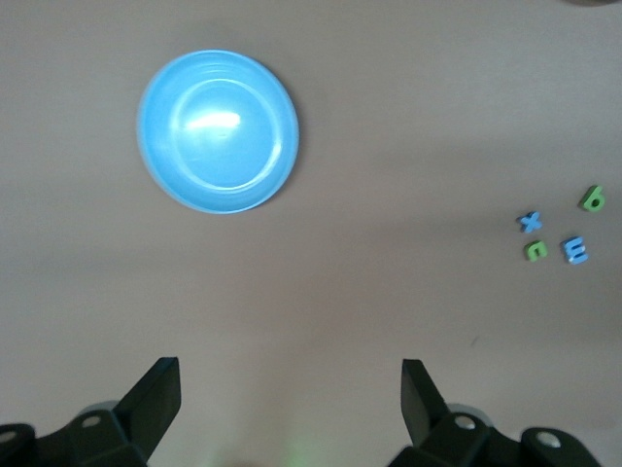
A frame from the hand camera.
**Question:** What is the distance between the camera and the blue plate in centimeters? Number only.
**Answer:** 48.9

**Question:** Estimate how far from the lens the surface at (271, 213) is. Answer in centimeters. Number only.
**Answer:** 52.4

